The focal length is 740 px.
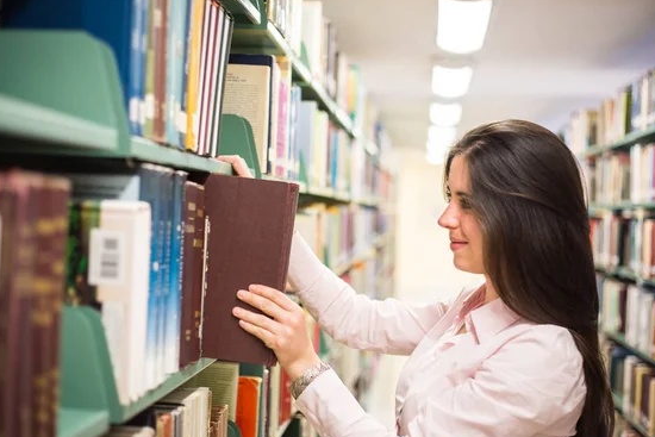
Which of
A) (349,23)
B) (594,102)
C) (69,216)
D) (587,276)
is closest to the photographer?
(69,216)

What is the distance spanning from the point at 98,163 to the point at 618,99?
4668 millimetres

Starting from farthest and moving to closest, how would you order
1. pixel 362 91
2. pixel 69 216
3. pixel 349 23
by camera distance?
pixel 362 91, pixel 349 23, pixel 69 216

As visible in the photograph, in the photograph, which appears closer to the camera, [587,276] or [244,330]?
[244,330]

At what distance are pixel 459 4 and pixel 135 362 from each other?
2.98m

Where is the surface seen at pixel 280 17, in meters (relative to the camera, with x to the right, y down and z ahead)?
(-0.13, -0.58, 2.11)

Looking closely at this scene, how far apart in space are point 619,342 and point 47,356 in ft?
16.0

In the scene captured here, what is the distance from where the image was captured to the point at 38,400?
0.80 meters

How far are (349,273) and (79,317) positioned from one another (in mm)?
3581

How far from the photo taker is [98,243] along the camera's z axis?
102 cm

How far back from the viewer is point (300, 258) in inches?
77.9

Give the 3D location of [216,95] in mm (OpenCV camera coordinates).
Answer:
(-228, -251, 1504)

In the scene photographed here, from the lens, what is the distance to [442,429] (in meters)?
1.54

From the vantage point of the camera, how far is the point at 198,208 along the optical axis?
132 cm

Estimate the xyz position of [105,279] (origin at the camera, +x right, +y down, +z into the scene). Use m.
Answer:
(-0.31, 0.08, 1.02)

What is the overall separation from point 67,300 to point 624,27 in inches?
166

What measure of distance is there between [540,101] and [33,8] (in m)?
7.06

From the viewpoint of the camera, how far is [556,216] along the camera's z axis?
162 cm

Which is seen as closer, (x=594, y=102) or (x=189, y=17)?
(x=189, y=17)

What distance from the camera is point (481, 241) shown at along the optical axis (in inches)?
65.7

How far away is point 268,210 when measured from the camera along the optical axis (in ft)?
4.63

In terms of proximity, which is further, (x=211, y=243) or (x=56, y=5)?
(x=211, y=243)

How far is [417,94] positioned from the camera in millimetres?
7359
